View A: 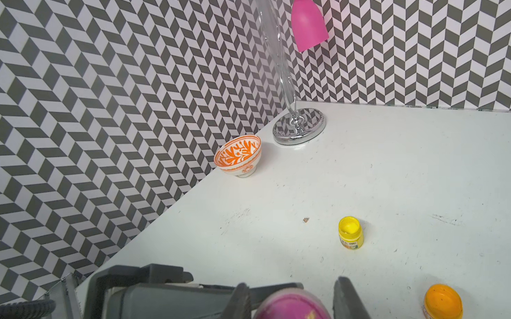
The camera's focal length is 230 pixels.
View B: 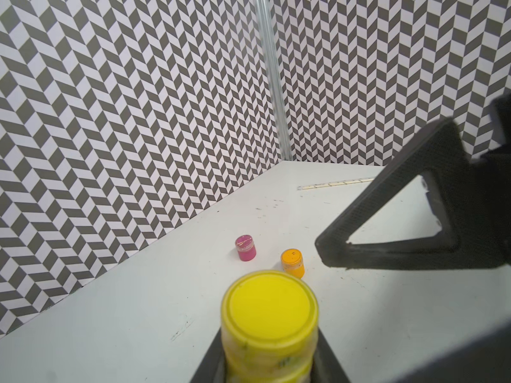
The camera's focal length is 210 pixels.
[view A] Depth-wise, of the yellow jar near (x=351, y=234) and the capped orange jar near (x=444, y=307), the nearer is the capped orange jar.
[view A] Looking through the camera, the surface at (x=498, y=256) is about 24.5 cm away.
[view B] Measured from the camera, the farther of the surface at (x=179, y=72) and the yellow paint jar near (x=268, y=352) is the surface at (x=179, y=72).
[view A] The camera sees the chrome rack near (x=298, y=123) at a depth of 61.2 cm.
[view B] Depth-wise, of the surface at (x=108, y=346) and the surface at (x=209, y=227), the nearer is the surface at (x=108, y=346).
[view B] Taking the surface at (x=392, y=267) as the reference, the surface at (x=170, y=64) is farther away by 43.0 cm.
